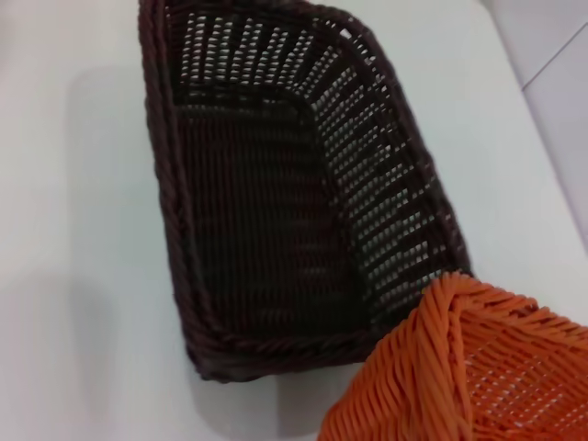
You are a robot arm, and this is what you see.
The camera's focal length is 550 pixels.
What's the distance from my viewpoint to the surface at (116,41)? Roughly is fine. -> About 48cm.
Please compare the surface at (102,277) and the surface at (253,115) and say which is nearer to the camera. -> The surface at (102,277).
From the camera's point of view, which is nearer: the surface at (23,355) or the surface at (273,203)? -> The surface at (23,355).
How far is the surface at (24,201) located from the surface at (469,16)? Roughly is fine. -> About 62cm.
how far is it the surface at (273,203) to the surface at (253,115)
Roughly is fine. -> About 9cm.
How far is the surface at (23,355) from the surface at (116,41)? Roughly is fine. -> About 28cm.
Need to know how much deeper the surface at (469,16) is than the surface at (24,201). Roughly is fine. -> About 39cm.
